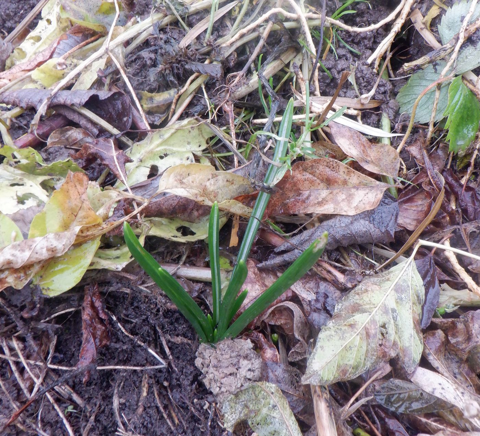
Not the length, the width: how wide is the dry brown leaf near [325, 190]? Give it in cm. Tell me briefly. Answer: Probably around 3.3 centimeters.
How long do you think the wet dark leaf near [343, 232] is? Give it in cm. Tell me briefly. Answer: Roughly 8.9 centimeters at its longest.
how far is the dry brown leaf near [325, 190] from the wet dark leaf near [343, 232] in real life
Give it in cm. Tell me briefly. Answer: Close to 2.8 centimeters.
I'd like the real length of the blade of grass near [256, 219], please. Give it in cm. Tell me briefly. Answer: 14.3 centimeters.
